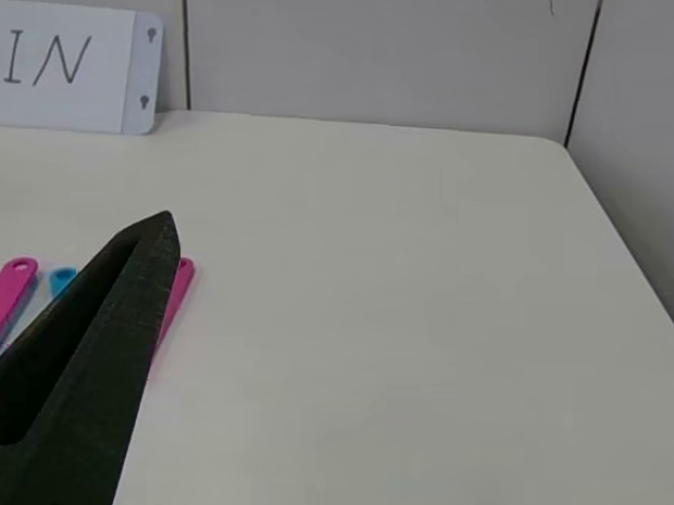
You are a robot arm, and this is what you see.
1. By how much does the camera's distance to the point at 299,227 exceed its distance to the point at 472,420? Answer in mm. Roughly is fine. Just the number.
173
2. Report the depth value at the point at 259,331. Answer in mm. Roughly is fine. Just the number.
434
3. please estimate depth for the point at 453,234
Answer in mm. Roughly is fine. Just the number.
554
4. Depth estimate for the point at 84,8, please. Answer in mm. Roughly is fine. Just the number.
680
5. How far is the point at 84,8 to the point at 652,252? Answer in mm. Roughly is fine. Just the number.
570
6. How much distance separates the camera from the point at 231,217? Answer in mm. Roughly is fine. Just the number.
552
